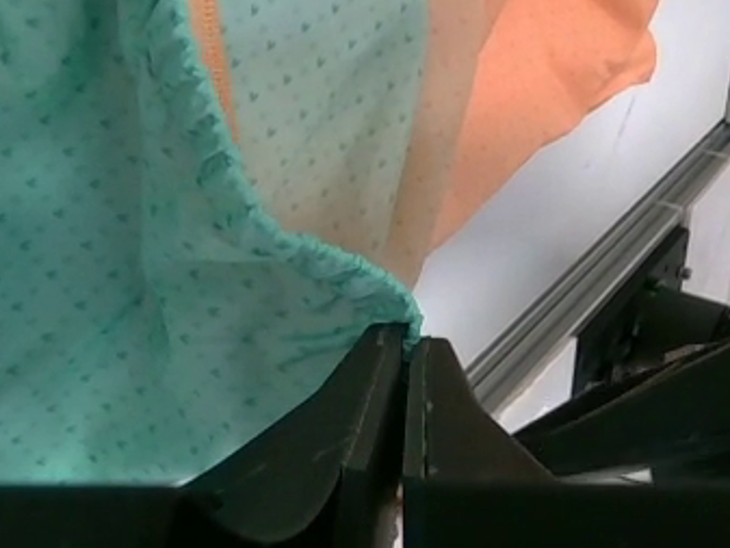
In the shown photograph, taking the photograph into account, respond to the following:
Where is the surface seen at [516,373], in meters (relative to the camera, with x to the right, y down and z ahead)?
(0.083, 0.054, 0.460)

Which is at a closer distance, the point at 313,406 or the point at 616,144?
the point at 313,406

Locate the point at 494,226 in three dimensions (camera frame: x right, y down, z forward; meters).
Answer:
(0.061, -0.022, 0.392)

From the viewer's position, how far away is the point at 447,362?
0.412 feet

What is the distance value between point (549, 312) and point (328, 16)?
0.30 m

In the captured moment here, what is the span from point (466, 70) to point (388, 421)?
160 millimetres

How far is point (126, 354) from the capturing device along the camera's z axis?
202 millimetres

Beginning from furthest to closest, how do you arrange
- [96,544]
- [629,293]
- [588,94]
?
1. [629,293]
2. [588,94]
3. [96,544]

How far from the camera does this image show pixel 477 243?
38.3cm

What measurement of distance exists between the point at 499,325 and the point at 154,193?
283 mm

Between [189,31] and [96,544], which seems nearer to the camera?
[96,544]

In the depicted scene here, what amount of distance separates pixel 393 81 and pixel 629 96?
0.982 feet

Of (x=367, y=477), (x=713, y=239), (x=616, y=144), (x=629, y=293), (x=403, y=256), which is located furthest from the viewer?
(x=713, y=239)

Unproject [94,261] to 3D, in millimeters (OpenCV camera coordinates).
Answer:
(-58, -3, 189)

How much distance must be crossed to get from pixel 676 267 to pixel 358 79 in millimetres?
482

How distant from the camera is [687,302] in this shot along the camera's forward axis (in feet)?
1.88

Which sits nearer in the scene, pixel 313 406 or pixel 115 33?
pixel 313 406

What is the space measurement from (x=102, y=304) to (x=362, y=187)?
7.6 centimetres

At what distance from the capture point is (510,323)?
44.0 cm

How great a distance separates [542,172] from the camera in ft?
1.37

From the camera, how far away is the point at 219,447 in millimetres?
207

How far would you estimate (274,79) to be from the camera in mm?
215

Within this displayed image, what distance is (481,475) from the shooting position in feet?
0.27
